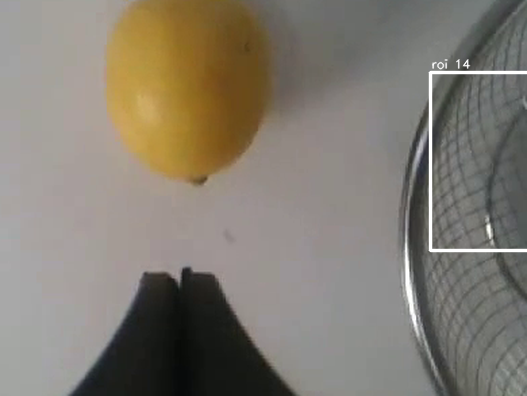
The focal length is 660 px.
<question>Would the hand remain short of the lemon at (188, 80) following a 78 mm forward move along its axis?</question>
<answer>yes</answer>
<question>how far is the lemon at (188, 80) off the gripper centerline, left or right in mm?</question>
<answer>right by 4 mm</answer>
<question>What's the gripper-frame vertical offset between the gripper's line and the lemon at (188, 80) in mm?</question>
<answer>up by 18 mm</answer>
